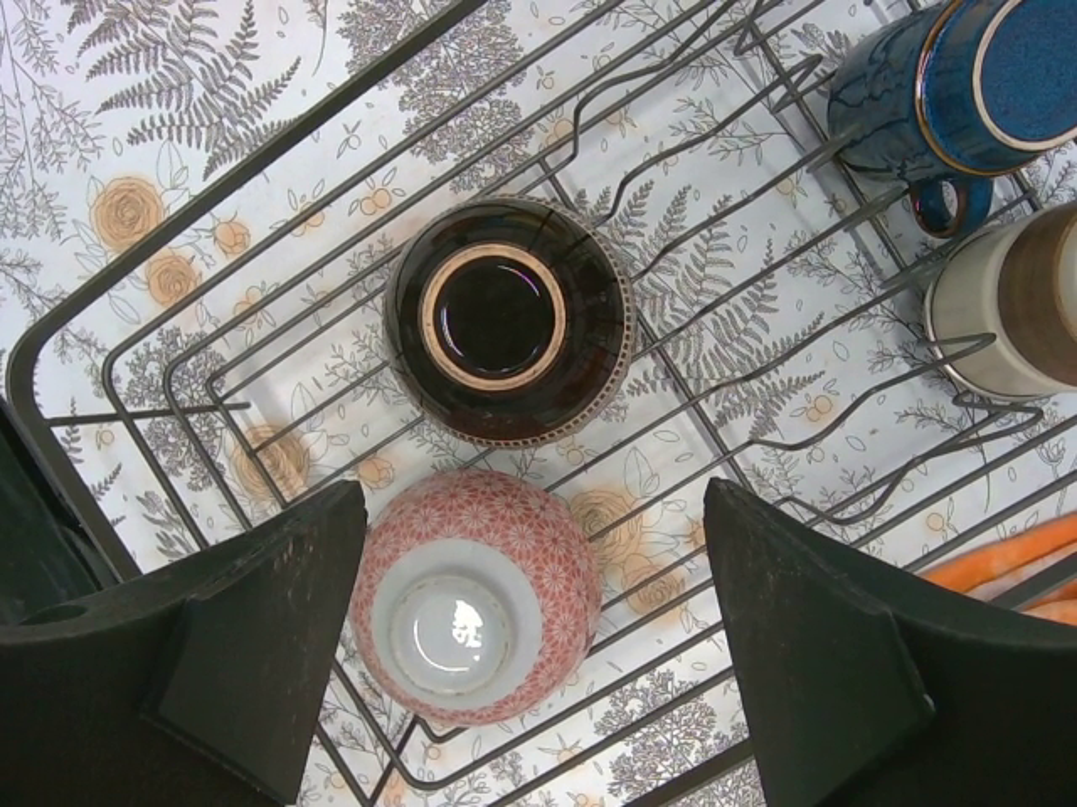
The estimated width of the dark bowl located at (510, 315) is 0.099m.
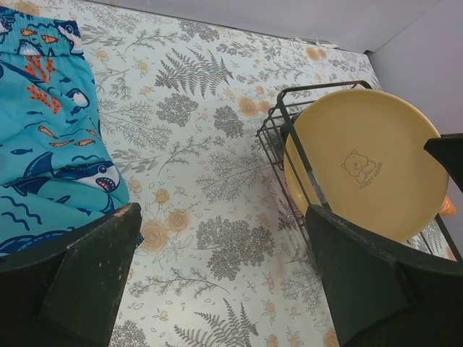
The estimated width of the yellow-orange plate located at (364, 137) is 0.140m.
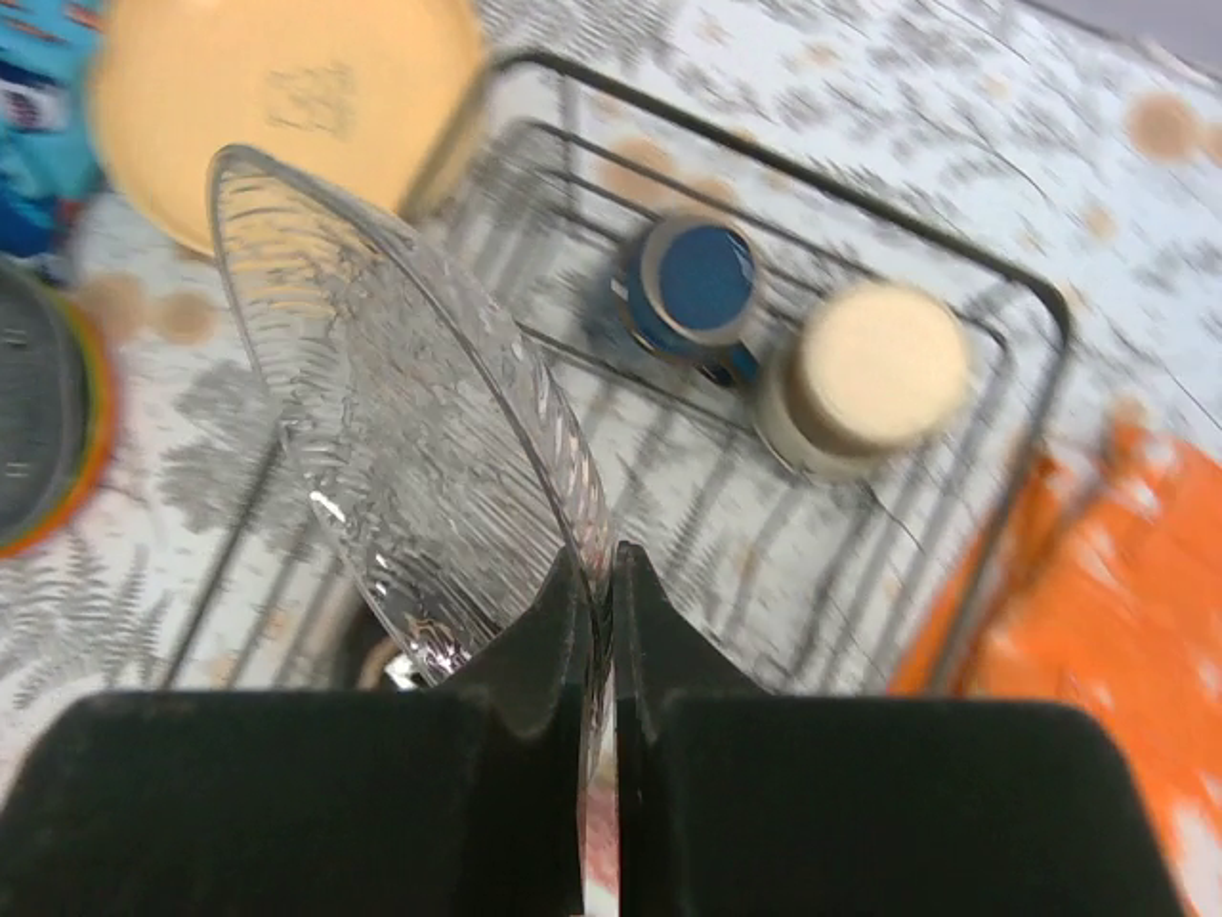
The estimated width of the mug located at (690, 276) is 0.057m.
